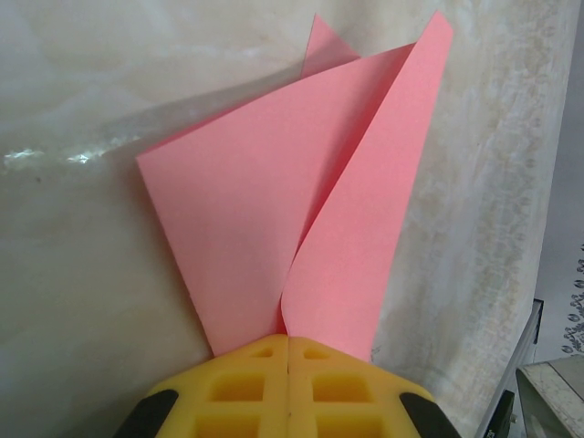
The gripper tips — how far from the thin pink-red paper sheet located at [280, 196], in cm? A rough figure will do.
4

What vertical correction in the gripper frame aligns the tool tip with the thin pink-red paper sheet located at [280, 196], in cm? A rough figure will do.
4 up

